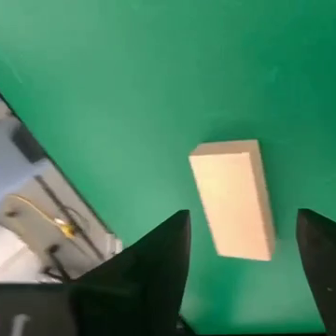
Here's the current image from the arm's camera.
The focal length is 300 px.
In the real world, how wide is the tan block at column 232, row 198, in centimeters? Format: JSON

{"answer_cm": 3.4}

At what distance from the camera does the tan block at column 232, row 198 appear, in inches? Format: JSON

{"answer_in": 5.8}

